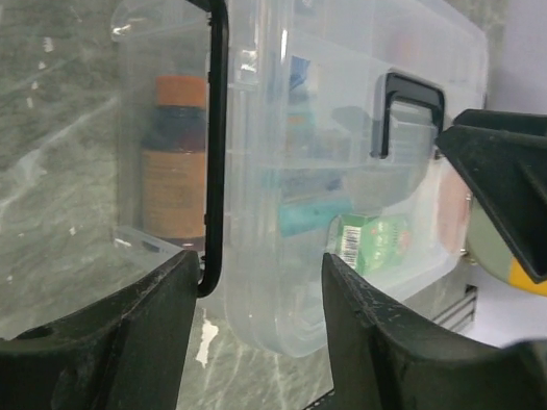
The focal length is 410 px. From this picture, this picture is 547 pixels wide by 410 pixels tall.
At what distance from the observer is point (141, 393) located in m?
0.089

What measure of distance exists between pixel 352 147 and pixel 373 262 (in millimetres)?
72

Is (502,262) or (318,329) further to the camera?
(502,262)

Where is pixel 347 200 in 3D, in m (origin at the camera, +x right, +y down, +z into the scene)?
(0.035, -0.002, 0.191)

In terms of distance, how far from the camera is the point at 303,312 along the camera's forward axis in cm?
17.5

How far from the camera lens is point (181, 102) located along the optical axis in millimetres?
225

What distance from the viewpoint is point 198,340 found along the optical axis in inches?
12.10

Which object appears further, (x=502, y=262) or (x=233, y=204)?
(x=502, y=262)

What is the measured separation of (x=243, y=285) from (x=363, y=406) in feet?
0.236

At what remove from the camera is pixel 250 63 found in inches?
5.35

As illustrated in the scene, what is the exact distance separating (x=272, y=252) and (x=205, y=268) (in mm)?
25

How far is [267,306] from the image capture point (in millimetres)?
154

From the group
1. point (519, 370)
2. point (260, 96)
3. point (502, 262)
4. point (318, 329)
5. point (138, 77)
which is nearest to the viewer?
point (519, 370)

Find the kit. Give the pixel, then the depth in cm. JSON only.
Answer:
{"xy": [340, 168], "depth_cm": 17.9}

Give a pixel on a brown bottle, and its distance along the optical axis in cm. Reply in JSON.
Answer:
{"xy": [175, 157], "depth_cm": 22.9}

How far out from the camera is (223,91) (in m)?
0.138

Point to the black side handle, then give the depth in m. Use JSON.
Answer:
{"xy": [215, 136], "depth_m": 0.141}

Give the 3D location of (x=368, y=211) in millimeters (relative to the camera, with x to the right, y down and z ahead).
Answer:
(48, 4, 208)

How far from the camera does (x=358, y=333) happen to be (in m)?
0.091

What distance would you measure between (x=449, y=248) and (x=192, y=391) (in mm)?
223
